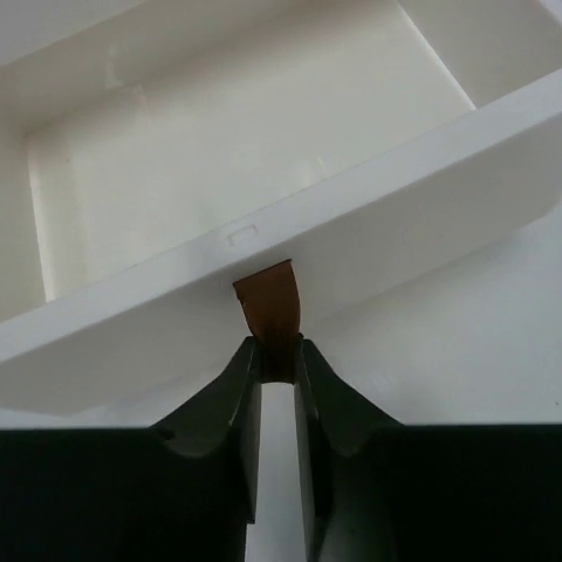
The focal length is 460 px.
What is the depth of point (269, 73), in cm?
25.0
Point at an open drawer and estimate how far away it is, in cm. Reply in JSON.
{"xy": [395, 199], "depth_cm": 13.7}
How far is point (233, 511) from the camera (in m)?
0.065
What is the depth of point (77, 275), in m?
0.232
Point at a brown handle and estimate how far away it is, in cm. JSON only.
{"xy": [268, 299], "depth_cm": 14.3}
